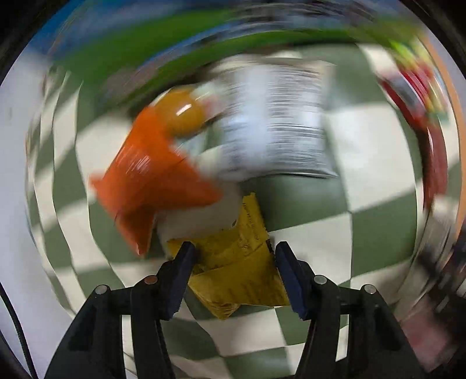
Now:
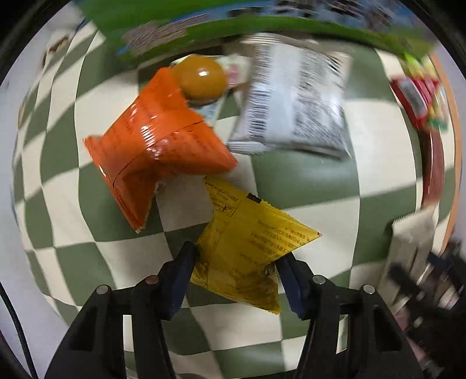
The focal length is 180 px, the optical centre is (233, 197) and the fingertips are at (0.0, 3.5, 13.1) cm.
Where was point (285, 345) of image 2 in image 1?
[290, 350]
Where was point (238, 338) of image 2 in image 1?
[244, 343]
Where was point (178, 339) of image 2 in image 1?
[187, 345]
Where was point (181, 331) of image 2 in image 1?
[189, 338]
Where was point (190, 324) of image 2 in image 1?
[198, 332]
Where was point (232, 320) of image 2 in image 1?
[239, 327]
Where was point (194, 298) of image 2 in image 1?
[199, 307]
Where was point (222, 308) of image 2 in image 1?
[229, 317]
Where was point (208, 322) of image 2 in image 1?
[215, 329]
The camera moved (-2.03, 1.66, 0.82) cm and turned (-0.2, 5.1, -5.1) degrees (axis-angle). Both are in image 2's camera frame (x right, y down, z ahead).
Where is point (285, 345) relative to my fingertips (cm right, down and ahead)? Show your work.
Match in image 1: (290, 350)
Lens distortion: large, but it mostly cancels out here
Corrected for the turn = (290, 350) rotated by (0.2, -5.1, 5.1) degrees = (259, 349)
Shift in x = 259 − 285 = -26 px
Pixels from centre = 259 − 233 = 26 px
Depth = (focal length × move right − pixels from centre × move ahead) ÷ shift = (180 × (-2.03) − 26 × 0.82) ÷ (-26) = (-365.4 − 21.32) ÷ (-26) = -386.72 ÷ (-26) = 14.9 cm
Right of the camera ≈ 6.0 cm
Down from the camera ≈ 17.1 cm
Offset = (right, down, depth) − fingertips = (6.0, 17.1, 14.9) − (0.0, 3.5, 13.1) = (6.0, 13.6, 1.8) cm
Between the fingers? no
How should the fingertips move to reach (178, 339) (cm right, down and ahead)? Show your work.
Match in image 1: (187, 345)
Lens distortion: too large to triangulate
Estimated depth ≈ 14.2 cm
Right of the camera ≈ -5.9 cm
Down from the camera ≈ 15.3 cm
Offset = (right, down, depth) − fingertips = (-5.9, 15.3, 14.2) − (0.0, 3.5, 13.1) = (-5.9, 11.8, 1.1) cm
Between the fingers? no
